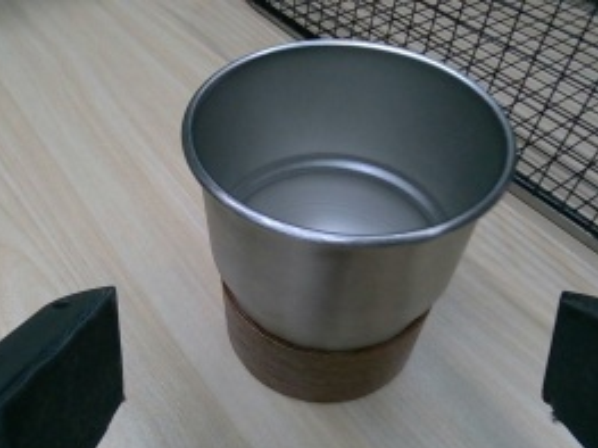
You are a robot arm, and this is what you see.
Determine whether the metal cup is narrower than 4 cm.

nope

What's the distance from my viewpoint to the metal cup?

Estimated at 16.6 cm.

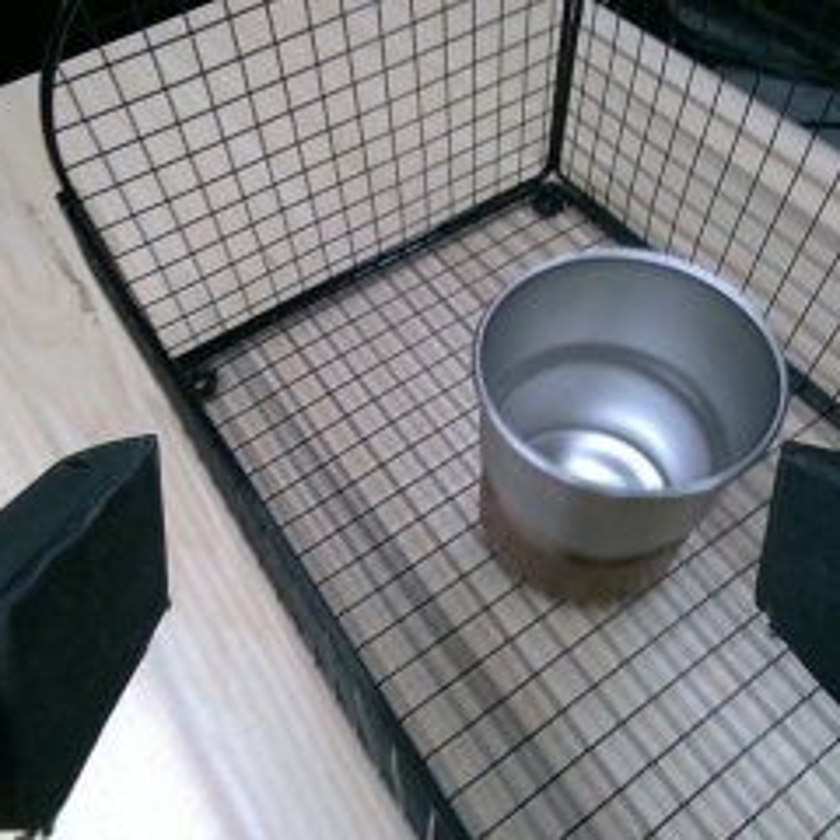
What's the distance from my viewpoint to the metal cup?

Estimated at 24.9 cm.

